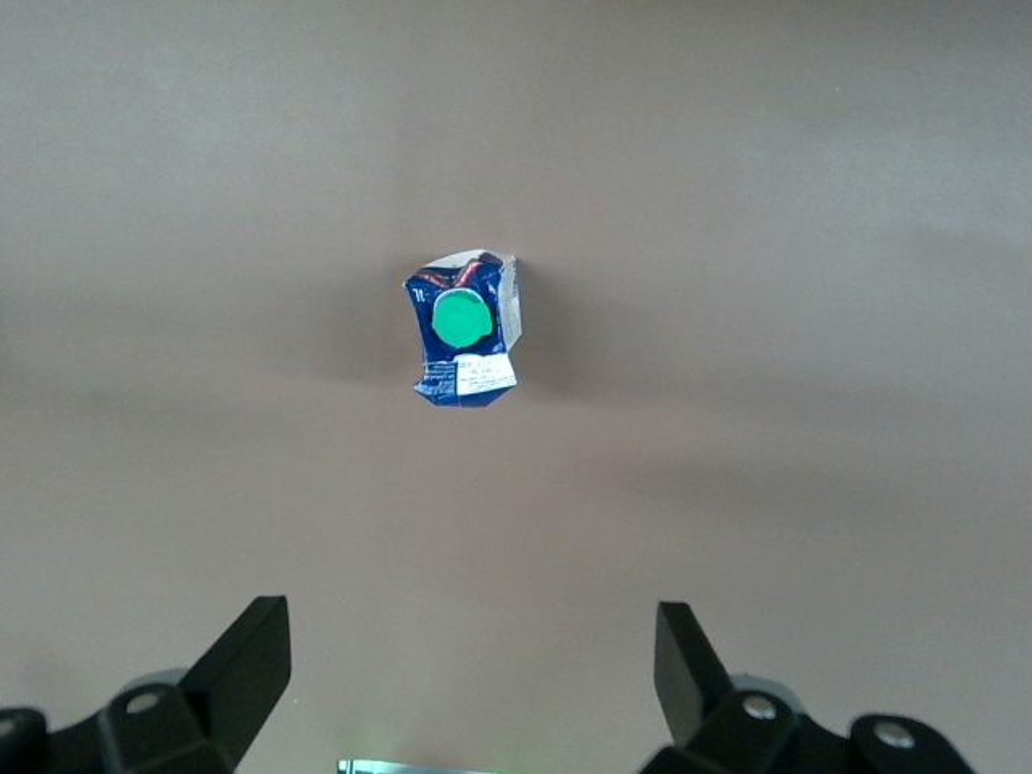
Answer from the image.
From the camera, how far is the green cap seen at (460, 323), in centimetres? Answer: Approximately 36.2 cm.
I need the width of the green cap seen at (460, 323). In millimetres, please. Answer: Approximately 33 mm.
